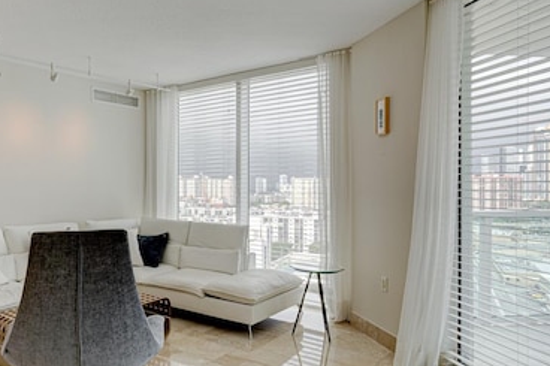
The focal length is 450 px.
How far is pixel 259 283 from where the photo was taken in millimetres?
4104

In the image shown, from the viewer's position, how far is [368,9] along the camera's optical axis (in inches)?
141

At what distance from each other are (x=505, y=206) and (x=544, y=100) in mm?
651

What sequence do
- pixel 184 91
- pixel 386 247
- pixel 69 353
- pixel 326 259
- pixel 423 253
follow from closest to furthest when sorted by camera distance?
1. pixel 69 353
2. pixel 423 253
3. pixel 386 247
4. pixel 326 259
5. pixel 184 91

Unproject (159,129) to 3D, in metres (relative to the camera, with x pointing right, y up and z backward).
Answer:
(-1.55, 0.71, -5.88)

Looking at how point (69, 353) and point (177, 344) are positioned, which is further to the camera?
point (177, 344)

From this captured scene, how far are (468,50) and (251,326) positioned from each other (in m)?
2.74

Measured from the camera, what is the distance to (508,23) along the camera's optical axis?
2.91 meters

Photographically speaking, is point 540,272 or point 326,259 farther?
point 326,259

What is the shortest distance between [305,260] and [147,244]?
174cm

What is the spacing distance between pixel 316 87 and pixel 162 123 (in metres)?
2.14

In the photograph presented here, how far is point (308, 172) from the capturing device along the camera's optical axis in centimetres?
499

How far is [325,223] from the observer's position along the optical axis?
4733 millimetres

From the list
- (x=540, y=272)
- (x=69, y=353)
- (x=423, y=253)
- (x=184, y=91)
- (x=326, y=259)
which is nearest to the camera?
(x=69, y=353)

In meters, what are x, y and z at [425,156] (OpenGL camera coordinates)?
(1.00, 0.18, -3.30)

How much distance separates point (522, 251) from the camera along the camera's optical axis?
2.89 meters

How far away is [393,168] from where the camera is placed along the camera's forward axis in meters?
3.85

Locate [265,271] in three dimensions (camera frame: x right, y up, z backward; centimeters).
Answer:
(-12, -88, -458)

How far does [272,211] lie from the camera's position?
5247 mm

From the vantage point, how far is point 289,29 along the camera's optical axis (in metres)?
3.89

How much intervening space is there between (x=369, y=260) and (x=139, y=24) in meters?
2.84

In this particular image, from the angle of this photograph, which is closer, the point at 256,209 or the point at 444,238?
the point at 444,238

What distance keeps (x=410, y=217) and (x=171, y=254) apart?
2.59 m
